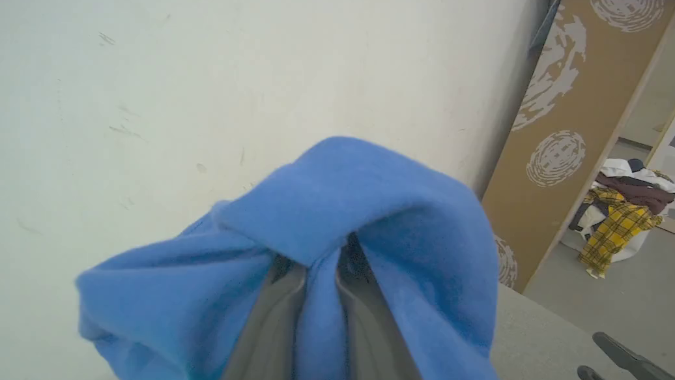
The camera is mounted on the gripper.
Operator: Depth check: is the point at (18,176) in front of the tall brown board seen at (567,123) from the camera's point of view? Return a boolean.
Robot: true
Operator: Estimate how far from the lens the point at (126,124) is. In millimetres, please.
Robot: 354 millimetres
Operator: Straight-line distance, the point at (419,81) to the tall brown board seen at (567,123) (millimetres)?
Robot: 502 millimetres
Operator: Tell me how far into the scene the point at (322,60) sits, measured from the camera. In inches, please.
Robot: 19.6 inches
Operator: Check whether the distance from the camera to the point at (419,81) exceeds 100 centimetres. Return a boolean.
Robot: false
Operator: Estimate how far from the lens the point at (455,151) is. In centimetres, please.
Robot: 92.9 centimetres
